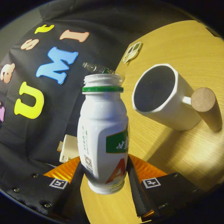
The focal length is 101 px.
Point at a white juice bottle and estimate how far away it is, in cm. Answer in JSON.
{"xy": [104, 133], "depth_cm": 8.2}
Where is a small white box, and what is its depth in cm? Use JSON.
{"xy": [69, 148], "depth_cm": 46.1}
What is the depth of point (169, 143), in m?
0.147
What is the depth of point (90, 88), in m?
0.083
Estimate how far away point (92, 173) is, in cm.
9.3
